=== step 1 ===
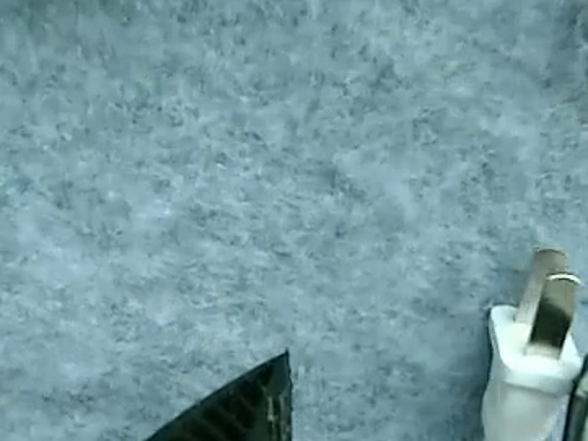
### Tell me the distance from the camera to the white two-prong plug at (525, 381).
Depth: 12.2 centimeters.

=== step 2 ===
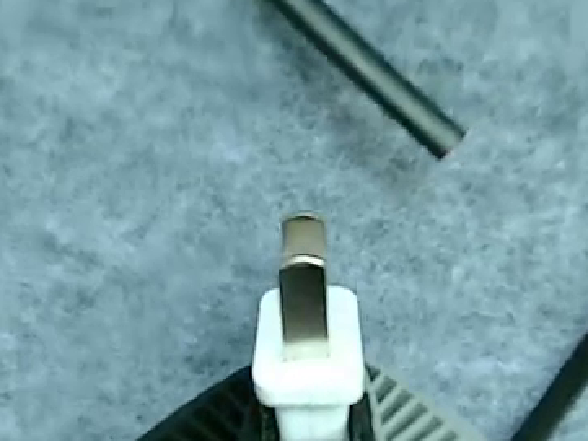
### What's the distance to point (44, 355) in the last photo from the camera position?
13.0 centimeters.

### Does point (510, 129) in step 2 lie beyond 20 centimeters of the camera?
no

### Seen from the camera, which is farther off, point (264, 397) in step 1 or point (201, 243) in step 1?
Point (201, 243) in step 1 sits farther back.

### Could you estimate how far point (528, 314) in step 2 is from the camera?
It's roughly 12.5 centimeters from the lens.

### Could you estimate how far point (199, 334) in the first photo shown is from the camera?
Approximately 14.1 centimeters.

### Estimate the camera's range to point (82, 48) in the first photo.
It's 12.9 centimeters away.

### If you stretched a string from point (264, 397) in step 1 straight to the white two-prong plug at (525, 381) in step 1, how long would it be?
Straight line: 4.5 centimeters.

